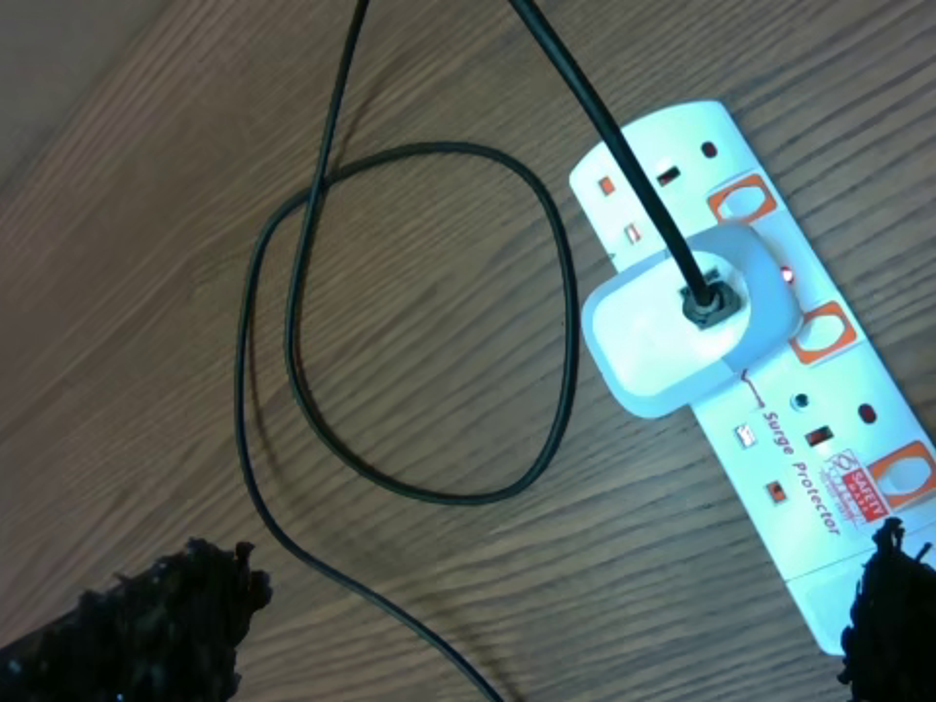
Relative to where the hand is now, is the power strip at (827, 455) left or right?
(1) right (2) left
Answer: 1
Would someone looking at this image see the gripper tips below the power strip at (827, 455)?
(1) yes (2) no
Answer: 1
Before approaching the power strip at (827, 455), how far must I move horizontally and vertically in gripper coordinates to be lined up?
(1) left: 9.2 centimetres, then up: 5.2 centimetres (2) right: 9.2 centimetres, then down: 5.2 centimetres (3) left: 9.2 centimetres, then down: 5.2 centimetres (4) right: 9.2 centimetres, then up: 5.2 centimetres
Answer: 2
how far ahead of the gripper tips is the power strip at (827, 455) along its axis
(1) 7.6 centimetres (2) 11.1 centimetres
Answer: 2
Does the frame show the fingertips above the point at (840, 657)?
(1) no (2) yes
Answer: 2
